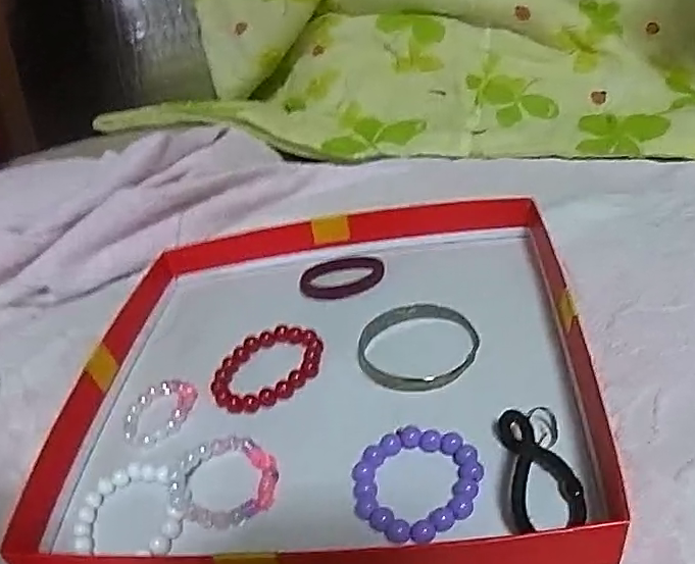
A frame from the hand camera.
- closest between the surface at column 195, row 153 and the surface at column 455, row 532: The surface at column 455, row 532
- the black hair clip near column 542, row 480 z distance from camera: 24 cm
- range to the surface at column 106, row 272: 56 cm
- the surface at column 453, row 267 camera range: 39 cm
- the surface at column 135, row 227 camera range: 56 cm
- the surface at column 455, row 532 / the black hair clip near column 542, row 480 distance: 5 cm
